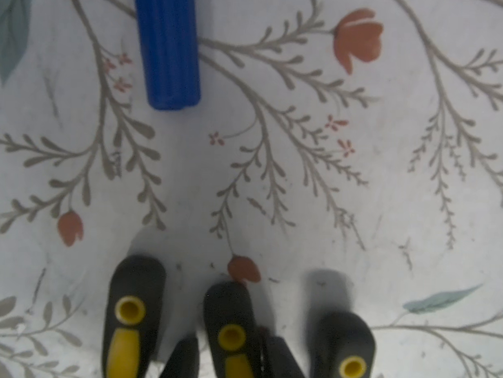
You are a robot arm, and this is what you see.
Sideways distance, fingertips to the blue marker near (168, 27) (centimetres)? -> left: 1.4
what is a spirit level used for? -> it's used to check whether a surface is perfectly horizontal or vertical.
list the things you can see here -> a blue plastic object, black pieces with yellow parts, and a pale surface printed with branches, leaves and reddish flowers.
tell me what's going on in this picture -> it's a close view of a pale, flower-patterned surface, with a blue plastic object poking in from the top and black and yellow pieces, probably gripper fingers, along the bottom.
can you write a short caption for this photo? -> a blue plastic object and some black and yellow tips on a floral surface.
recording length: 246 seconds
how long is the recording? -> the recording is 246 seconds long.
Is the gripper going to be short of the blue marker near (168, 27) even after moving 3 cm in the direction it points? Write 1 for yes and 0 for no. -> 0
